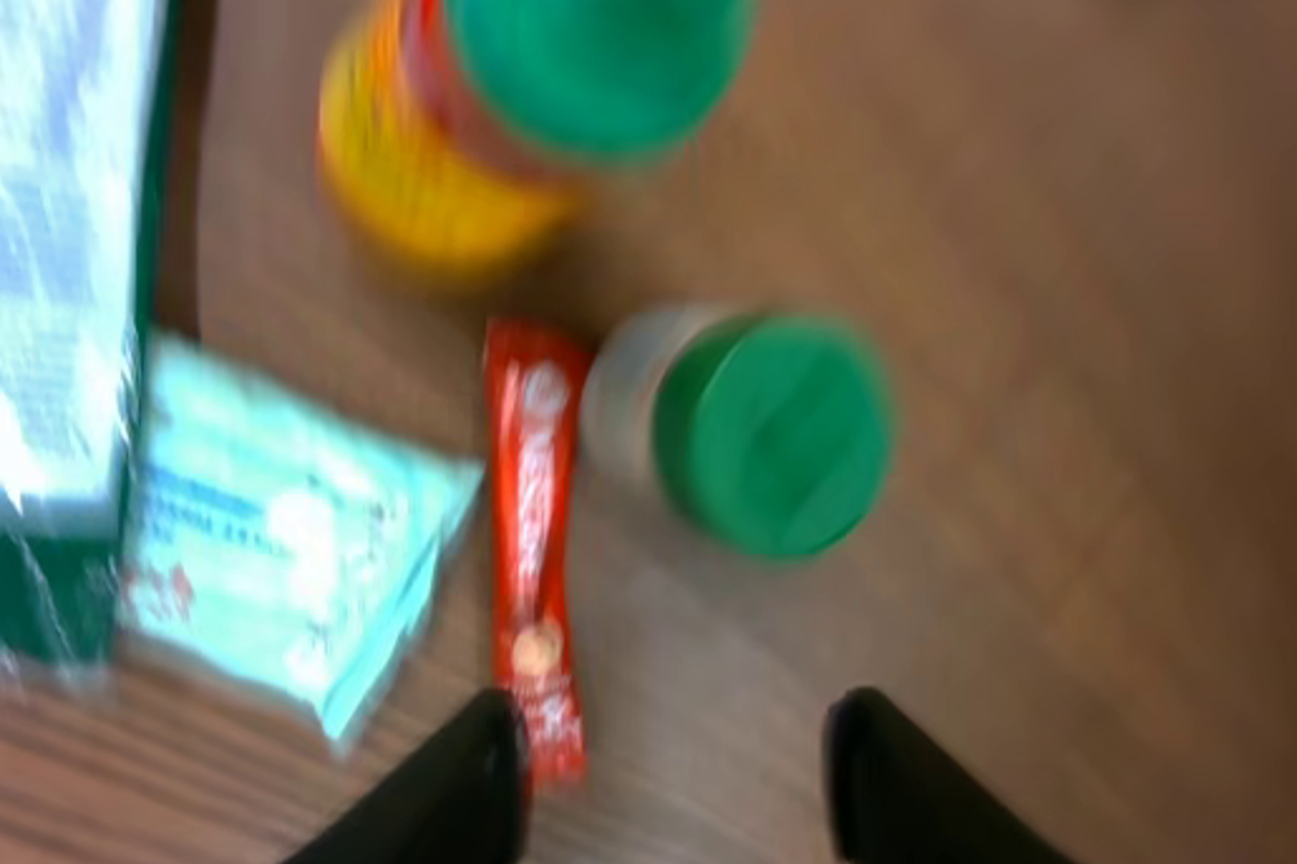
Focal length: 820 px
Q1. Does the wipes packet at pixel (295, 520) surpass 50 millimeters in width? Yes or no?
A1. Yes

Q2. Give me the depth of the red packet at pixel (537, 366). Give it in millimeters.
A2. About 255 millimeters

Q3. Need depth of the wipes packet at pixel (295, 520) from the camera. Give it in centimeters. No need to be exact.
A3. About 21 centimeters

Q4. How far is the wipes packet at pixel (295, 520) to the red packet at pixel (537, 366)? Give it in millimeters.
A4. About 82 millimeters

